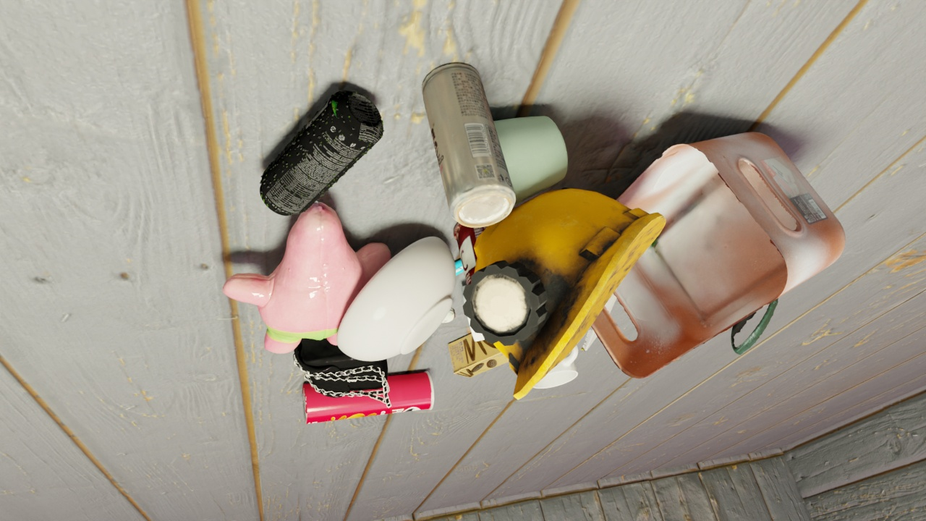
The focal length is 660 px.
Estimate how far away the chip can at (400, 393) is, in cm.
116.2
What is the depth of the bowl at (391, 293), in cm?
78.5
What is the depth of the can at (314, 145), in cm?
58.6
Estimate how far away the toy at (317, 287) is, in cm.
74.0
